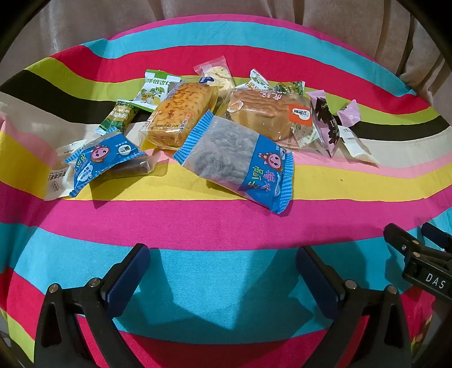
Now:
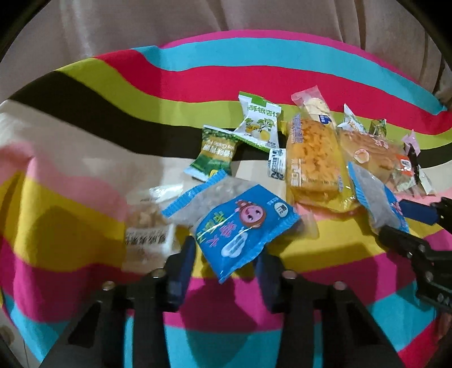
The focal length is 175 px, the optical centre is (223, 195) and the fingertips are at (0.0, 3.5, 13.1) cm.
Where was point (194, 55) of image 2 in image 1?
[128, 44]
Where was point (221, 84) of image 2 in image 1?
[142, 65]
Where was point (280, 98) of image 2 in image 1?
[187, 71]
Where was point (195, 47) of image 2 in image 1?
[131, 37]
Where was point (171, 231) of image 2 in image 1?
[69, 170]
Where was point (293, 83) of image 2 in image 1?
[204, 58]
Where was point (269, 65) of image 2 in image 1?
[186, 45]
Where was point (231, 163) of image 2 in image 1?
[128, 124]
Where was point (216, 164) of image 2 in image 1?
[114, 124]
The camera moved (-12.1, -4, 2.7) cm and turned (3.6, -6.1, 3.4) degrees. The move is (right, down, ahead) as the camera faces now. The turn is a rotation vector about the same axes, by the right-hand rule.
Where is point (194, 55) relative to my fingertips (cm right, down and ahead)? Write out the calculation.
Match in image 1: (128, 44)
Lens distortion: too large to triangulate
Depth by eye ≈ 19.3 cm
Right of the camera ≈ -4.3 cm
Down from the camera ≈ -20.7 cm
From the fingertips = (right, down, depth) - fingertips = (-4.3, -20.7, 19.3) - (0.0, 3.5, 13.1) = (-4.3, -24.2, 6.2) cm
Would closing now pinch that exact spot? no
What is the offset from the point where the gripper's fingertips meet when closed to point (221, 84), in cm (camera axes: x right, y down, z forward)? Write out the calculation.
Match in image 1: (142, 65)
Lens distortion: too large to triangulate
Depth by eye ≈ 19.9 cm
Right of the camera ≈ -0.3 cm
Down from the camera ≈ -14.9 cm
From the fingertips = (right, down, depth) - fingertips = (-0.3, -14.9, 19.9) - (0.0, 3.5, 13.1) = (-0.3, -18.4, 6.8) cm
Would closing now pinch that exact spot? no
